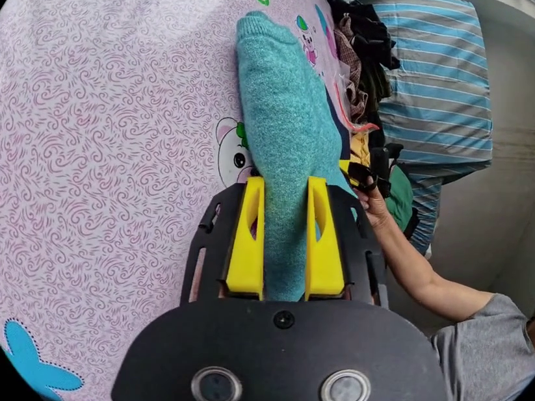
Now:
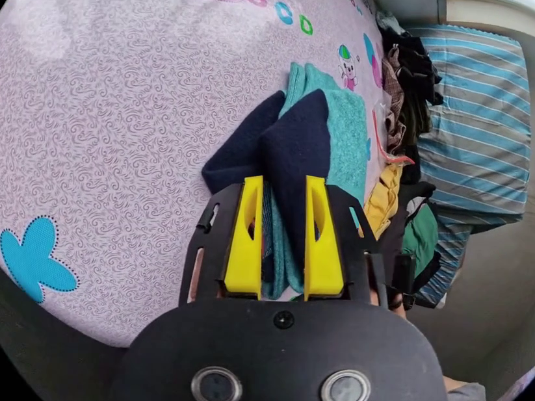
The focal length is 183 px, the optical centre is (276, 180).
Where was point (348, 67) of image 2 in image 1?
[308, 39]
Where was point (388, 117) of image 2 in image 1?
[349, 87]
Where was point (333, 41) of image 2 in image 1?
[290, 12]
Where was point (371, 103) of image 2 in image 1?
[331, 74]
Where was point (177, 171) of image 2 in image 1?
[135, 208]
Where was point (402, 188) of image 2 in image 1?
[371, 154]
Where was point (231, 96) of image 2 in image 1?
[187, 84]
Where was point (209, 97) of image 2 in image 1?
[156, 90]
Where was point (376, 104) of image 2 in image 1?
[336, 76]
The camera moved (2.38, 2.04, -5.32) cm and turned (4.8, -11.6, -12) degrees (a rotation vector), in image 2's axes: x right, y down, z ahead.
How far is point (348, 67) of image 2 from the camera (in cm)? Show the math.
Same point in image 1: (308, 39)
Lens distortion: too large to triangulate
Depth ≈ 43.3 cm
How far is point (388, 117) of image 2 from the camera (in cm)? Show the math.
Same point in image 1: (349, 87)
Lens distortion: too large to triangulate
Depth ≈ 69.1 cm
